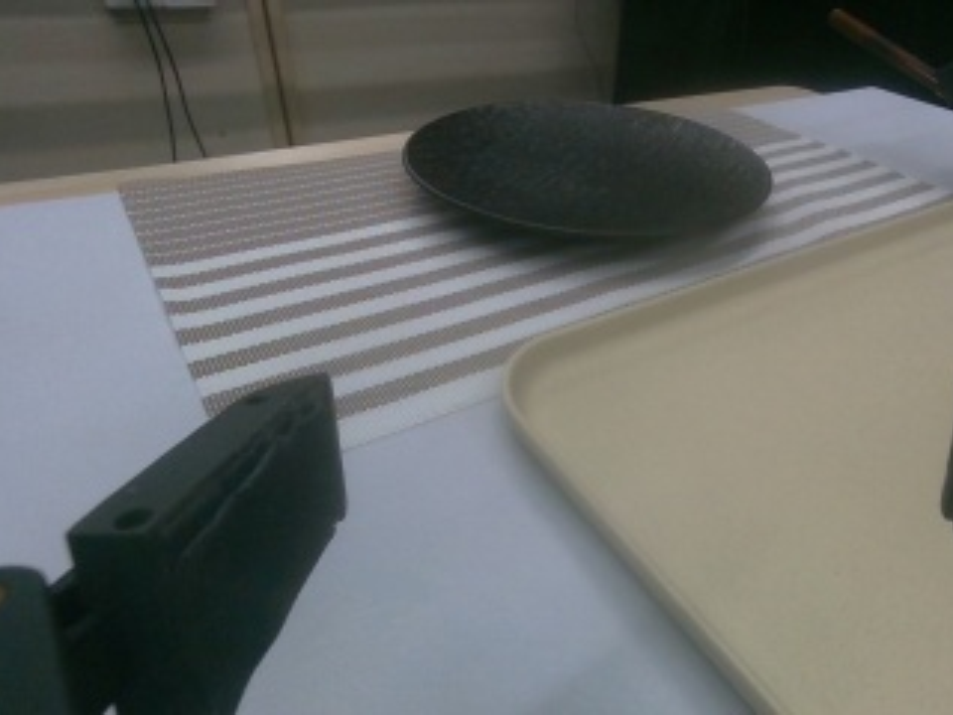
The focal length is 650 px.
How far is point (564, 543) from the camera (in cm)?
18.4
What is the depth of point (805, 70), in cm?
141.9
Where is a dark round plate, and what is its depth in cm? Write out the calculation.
Position in the image: (567, 168)
Edges: (406, 152), (768, 185)
Size in pixels = sqrt((768 - 406)^2 + (185 - 152)^2) = 364 px
Real size ≈ 20.1 cm
Depth = focal length * real size / size in pixels = 650 * 20.1 / 364 = 35.9 cm
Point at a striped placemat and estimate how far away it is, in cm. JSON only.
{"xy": [326, 275], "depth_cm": 29.0}
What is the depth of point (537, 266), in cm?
31.0
